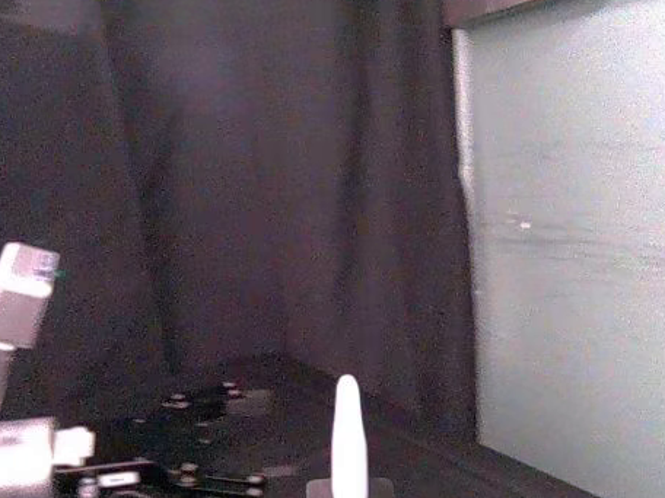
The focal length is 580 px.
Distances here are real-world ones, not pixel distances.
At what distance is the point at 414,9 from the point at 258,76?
9.75 inches

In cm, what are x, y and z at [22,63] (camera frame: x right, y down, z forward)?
(-36.9, -22.1, 67.8)

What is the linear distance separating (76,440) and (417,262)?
627mm

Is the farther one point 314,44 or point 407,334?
point 407,334

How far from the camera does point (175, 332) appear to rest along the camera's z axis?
2.716ft

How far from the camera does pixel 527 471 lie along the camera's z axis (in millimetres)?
524

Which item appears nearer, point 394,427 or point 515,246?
point 394,427

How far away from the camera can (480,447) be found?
57.2cm

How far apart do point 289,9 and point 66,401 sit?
2.046 feet

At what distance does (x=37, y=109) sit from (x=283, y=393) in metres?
0.47

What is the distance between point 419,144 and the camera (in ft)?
2.88

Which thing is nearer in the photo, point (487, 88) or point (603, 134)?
point (603, 134)

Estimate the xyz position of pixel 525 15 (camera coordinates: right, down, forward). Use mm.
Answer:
(256, -311, 789)

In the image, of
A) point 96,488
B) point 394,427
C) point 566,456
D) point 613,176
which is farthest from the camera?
point 566,456

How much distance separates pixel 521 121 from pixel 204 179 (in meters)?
0.45

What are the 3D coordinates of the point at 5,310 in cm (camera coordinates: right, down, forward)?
(-16.6, 3.1, 28.1)

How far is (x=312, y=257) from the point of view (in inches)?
34.88

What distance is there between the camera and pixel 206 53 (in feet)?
2.53

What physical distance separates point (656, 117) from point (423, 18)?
0.35 meters

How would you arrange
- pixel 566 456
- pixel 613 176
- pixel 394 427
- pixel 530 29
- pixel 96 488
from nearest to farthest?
pixel 96 488
pixel 394 427
pixel 613 176
pixel 530 29
pixel 566 456

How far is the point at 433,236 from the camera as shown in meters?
0.89

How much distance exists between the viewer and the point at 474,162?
89.3 centimetres

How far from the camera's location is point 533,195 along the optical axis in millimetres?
824
